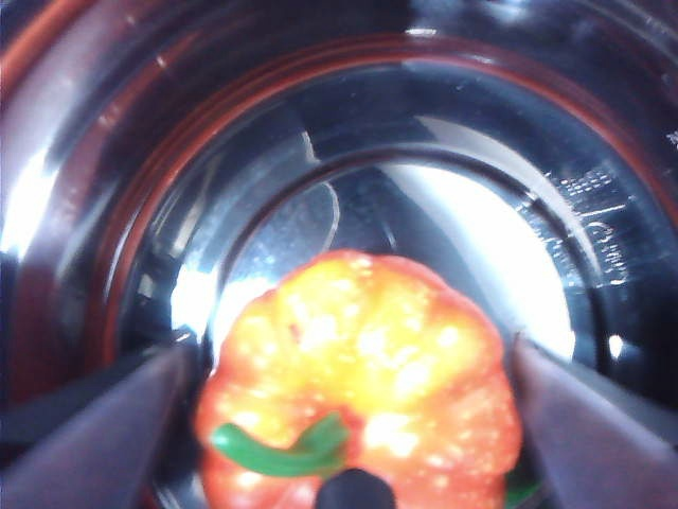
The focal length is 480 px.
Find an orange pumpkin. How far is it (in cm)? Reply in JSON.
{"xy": [360, 362], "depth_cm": 9.5}
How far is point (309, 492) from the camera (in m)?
0.09
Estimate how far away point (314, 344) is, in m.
0.10
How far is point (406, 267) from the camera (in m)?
0.11
